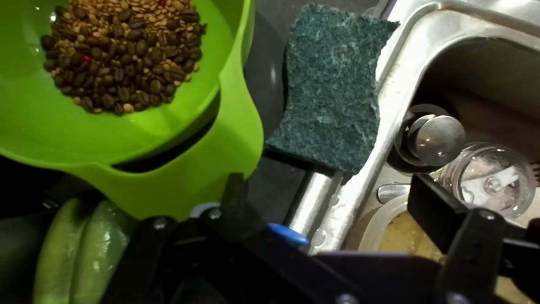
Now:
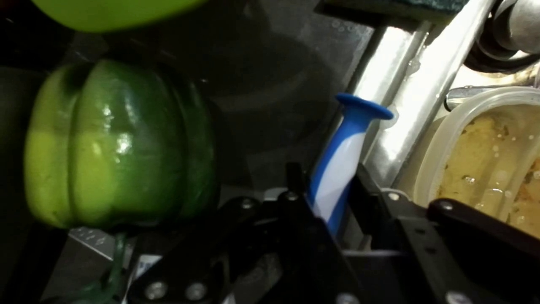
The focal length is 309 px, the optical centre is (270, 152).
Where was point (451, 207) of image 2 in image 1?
on the gripper
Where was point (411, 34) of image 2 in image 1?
[331, 178]
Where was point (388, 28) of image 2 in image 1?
[314, 172]
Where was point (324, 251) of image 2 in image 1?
on the gripper
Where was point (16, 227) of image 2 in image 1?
out of view
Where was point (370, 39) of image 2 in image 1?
[303, 178]
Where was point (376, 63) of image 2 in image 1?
[307, 199]
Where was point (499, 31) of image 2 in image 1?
[411, 144]
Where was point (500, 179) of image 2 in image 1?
hidden
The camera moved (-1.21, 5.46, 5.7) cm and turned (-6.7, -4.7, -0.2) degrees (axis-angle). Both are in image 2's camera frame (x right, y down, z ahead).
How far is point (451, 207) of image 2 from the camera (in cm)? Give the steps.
Same point in image 1: it moves with the camera, so can't triangulate
Depth: about 11.8 cm
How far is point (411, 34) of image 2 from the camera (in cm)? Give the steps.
Same point in image 1: (331, 178)
Lens distortion: small
With the camera's turn undone = (331, 178) rotated by (6.7, 4.7, 0.2) degrees = (358, 142)
Parallax in y = 142 - 34 = 108 px
Pixels from centre = 142 - 152 = -10 px
Depth = (focal length * move down - pixels from centre * move ahead) / parallax = (309 * 5.46 - (-10) * 5.7) / 108 = (1687.14 - (-57)) / 108 = 1744.14 / 108 = 16.1 cm
